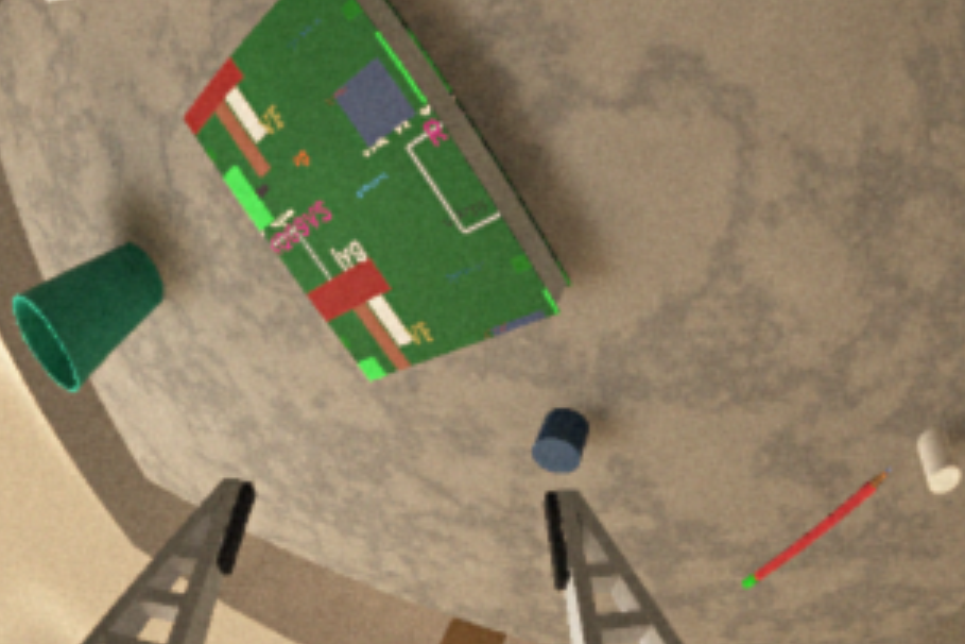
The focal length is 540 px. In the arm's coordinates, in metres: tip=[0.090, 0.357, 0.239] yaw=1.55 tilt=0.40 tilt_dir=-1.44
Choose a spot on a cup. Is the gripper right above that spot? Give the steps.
Cup: pixel (87, 310)
Going straight down, the gripper lands at: (563, 217)
Offset right in the image ≈ -0.298 m
Offset up in the image ≈ -0.085 m
Image right, in the arm's axes = (cos(yaw), sin(yaw)) = (cos(1.55), sin(1.55)) = (0.021, 1.000)
Image up, in the arm's axes = (-sin(yaw), cos(yaw)) = (-1.000, 0.021)
Move = offset right × image right + offset up × image up = -0.298 × (0.021, 1.000) + (-0.085) × (-1.000, 0.021) = (0.079, -0.300) m
Goal = tip + move = (0.090, 0.357) + (0.079, -0.300) = (0.169, 0.057) m
Length of the move = √(0.079² + (-0.300)²) = 0.310 m
Lined up (within 0.02 m)? 0.310 ≥ 0.02, so no
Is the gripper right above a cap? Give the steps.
Cap: pixel (562, 441)
Going straight down, the gripper lands at: (563, 217)
Offset right in the image ≈ 0.022 m
Offset up in the image ≈ -0.112 m
Image right, in the arm's axes = (cos(yaw), sin(yaw)) = (cos(1.55), sin(1.55)) = (0.021, 1.000)
Image up, in the arm's axes = (-sin(yaw), cos(yaw)) = (-1.000, 0.021)
Move = offset right × image right + offset up × image up = 0.022 × (0.021, 1.000) + (-0.112) × (-1.000, 0.021) = (0.112, 0.020) m
Goal = tip + move = (0.090, 0.357) + (0.112, 0.020) = (0.202, 0.377) m
Length of the move = √(0.112² + 0.020²) = 0.114 m
Lined up (within 0.02 m)? 0.114 ≥ 0.02, so no
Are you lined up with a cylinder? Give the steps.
Cylinder: pixel (937, 460)
Going straight down, the gripper lands at: (563, 217)
Offset right in the image ≈ 0.222 m
Offset up in the image ≈ -0.058 m
Image right, in the arm's axes = (cos(yaw), sin(yaw)) = (cos(1.55), sin(1.55)) = (0.021, 1.000)
Image up, in the arm's axes = (-sin(yaw), cos(yaw)) = (-1.000, 0.021)
Move = offset right × image right + offset up × image up = 0.222 × (0.021, 1.000) + (-0.058) × (-1.000, 0.021) = (0.063, 0.221) m
Goal = tip + move = (0.090, 0.357) + (0.063, 0.221) = (0.153, 0.578) m
Length of the move = √(0.063² + 0.221²) = 0.230 m
Lined up (within 0.02 m)? 0.230 ≥ 0.02, so no
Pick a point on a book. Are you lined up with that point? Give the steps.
Book: pixel (374, 176)
Going straight down, the gripper lands at: (563, 217)
Offset right in the image ≈ -0.080 m
Offset up in the image ≈ 0.015 m
Image right, in the arm's axes = (cos(yaw), sin(yaw)) = (cos(1.55), sin(1.55)) = (0.021, 1.000)
Image up, in the arm's axes = (-sin(yaw), cos(yaw)) = (-1.000, 0.021)
Move = offset right × image right + offset up × image up = -0.080 × (0.021, 1.000) + 0.015 × (-1.000, 0.021) = (-0.017, -0.080) m
Goal = tip + move = (0.090, 0.357) + (-0.017, -0.080) = (0.073, 0.277) m
Length of the move = √((-0.017)² + (-0.080)²) = 0.082 m
Lined up (within 0.02 m)? 0.082 ≥ 0.02, so no
